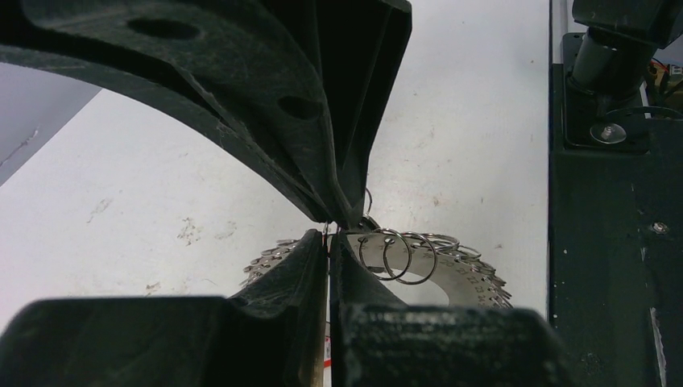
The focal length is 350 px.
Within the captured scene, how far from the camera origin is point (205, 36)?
1.89 inches

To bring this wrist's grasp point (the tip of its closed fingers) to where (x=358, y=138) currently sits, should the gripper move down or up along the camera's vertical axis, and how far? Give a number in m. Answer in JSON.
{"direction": "up", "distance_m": 0.037}

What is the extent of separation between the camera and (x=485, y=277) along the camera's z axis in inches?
6.05

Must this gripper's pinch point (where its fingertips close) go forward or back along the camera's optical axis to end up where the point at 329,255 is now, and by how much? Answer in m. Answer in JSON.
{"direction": "back", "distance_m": 0.032}

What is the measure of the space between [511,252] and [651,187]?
13.9 centimetres

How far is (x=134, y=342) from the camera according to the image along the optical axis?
31 mm

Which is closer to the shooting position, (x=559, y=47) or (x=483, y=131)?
(x=483, y=131)

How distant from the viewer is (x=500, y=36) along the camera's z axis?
0.48 m

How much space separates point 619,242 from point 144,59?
1.150 ft

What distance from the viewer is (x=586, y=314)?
0.26m

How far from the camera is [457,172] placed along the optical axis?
0.36m

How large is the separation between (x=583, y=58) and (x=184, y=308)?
0.45m

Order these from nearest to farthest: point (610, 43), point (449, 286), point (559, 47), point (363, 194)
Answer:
point (363, 194), point (449, 286), point (610, 43), point (559, 47)

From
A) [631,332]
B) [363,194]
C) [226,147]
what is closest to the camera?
[226,147]

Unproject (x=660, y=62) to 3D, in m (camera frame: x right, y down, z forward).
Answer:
(0.366, -0.154, 0.394)

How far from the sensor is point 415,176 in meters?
0.36

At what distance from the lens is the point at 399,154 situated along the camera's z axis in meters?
0.39

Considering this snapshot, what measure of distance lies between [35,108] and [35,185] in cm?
17.6

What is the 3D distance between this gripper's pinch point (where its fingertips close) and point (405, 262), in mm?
35

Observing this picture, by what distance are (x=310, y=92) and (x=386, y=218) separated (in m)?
0.28

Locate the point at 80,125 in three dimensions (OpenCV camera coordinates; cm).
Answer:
(-42.0, -11.7, 55.9)

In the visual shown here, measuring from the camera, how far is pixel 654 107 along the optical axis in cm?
33.4

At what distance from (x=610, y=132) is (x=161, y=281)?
0.47 metres

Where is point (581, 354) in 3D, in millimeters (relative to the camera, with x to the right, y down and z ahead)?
(172, 111, 245)

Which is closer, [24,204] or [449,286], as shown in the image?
[449,286]

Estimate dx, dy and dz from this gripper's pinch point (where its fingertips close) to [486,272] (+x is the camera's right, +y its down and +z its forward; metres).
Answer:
(0.070, 0.016, 0.004)
